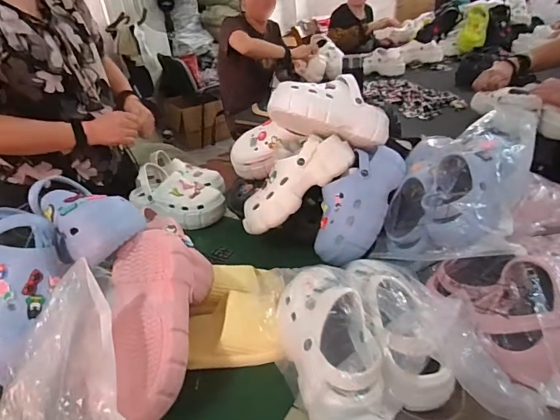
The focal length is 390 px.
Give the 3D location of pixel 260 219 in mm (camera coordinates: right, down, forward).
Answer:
(-40, 17, 817)

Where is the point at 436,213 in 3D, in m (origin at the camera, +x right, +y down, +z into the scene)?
(0.262, 0.004, 0.663)

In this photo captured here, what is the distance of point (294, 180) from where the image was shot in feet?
2.60

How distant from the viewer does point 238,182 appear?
99.5cm

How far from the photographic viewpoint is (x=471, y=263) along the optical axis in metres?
0.63

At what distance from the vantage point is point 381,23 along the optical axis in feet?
7.49

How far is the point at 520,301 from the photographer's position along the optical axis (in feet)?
1.73

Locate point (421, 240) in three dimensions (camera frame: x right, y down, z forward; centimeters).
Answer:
(26.3, 5.5, 73.6)

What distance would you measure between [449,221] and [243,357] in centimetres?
38.8

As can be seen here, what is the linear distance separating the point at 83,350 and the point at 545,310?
0.58 meters

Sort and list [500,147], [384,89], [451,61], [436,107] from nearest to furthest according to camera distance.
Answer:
[500,147] < [436,107] < [384,89] < [451,61]

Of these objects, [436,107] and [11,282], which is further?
[436,107]

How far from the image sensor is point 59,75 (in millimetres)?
911

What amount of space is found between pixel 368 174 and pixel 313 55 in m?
1.23

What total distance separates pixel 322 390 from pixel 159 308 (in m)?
0.23

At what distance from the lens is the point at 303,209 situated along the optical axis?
0.89m

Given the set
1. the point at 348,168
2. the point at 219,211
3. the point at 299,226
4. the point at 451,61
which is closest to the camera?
the point at 348,168

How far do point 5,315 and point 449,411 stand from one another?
56.0 cm

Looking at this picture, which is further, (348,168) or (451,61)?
(451,61)

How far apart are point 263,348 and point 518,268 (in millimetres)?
389

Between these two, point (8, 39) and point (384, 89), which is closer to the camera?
point (8, 39)

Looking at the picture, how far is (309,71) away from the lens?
1.87m

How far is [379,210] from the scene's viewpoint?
2.497 feet
